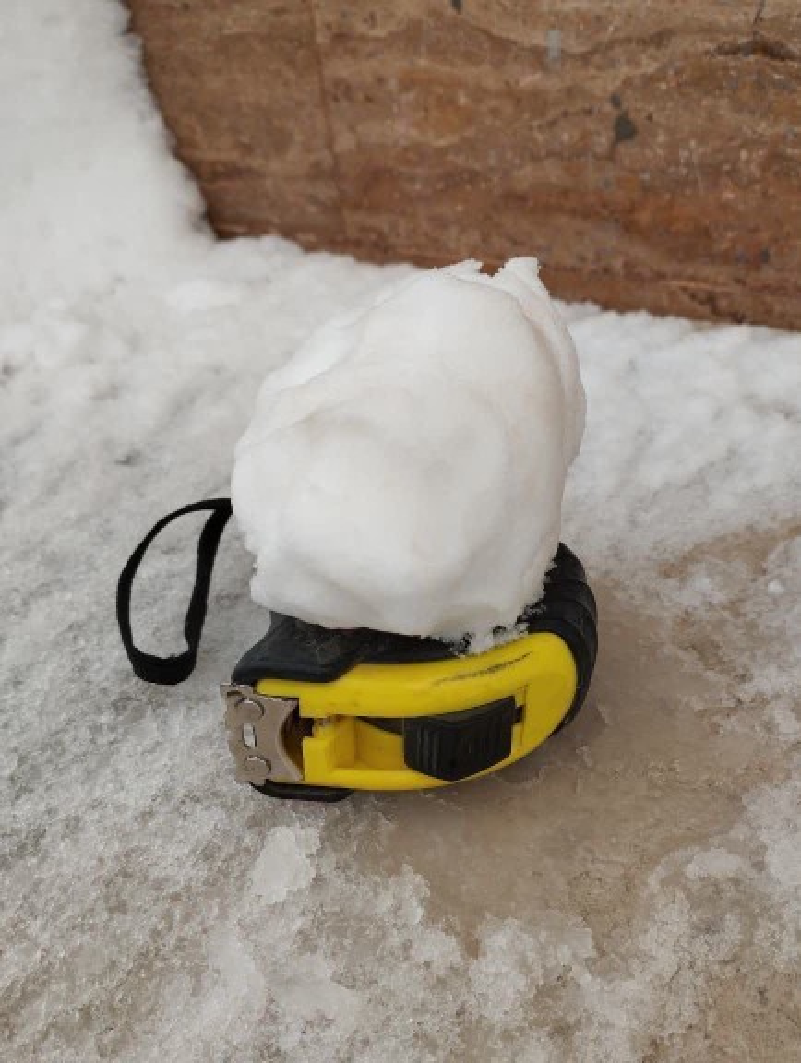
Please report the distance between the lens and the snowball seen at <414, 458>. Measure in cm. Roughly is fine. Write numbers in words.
Thirty-two centimetres.
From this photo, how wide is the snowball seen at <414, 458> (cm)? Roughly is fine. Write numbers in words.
Seven centimetres.
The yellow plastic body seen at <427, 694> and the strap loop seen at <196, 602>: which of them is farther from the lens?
The strap loop.
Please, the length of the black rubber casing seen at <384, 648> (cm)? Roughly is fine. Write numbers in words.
Seven centimetres.
